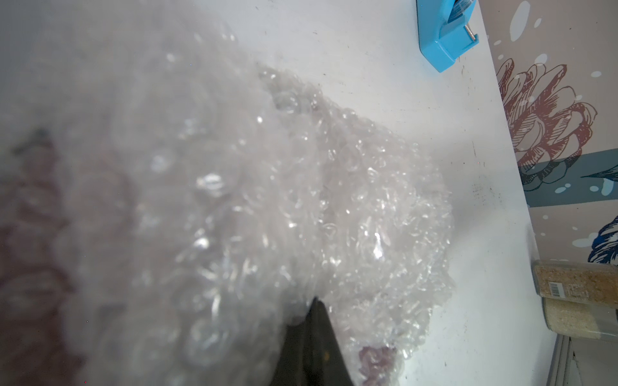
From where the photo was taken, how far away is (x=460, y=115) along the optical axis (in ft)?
0.93

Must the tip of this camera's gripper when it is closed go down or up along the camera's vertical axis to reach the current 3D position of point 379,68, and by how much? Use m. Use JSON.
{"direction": "up", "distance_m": 0.147}

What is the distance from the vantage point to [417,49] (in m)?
0.23

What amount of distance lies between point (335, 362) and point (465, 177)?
0.914 feet

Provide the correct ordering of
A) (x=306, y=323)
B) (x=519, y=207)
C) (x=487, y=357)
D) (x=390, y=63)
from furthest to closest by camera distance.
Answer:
(x=519, y=207), (x=487, y=357), (x=390, y=63), (x=306, y=323)

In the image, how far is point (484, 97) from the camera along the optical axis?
36.4 centimetres

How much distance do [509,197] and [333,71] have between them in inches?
15.56

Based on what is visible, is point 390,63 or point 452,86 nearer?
point 390,63

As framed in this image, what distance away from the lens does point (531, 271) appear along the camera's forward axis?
0.37 metres

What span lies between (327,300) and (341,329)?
1.6 cm

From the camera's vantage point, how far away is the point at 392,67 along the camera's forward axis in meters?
0.20

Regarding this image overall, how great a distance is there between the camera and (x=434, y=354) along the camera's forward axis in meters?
0.17

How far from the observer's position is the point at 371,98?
0.557ft

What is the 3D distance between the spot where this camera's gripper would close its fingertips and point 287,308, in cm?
1.6

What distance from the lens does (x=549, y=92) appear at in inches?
17.24

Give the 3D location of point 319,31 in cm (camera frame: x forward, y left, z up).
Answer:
(14.6, -0.8, 10.0)

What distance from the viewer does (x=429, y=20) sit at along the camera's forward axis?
237mm

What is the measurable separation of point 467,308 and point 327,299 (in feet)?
0.66

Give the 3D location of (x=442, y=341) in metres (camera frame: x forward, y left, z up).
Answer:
(0.181, -0.114, -0.119)

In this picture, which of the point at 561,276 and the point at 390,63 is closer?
the point at 390,63

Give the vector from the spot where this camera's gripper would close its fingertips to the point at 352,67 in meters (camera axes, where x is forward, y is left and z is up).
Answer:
(0.066, -0.033, 0.136)

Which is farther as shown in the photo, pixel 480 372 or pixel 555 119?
pixel 555 119

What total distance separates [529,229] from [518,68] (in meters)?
0.32

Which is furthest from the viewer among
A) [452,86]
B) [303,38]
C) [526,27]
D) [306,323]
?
[526,27]

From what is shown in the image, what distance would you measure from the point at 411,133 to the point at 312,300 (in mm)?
172

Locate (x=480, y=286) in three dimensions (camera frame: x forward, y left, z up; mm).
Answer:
(240, -193, -101)
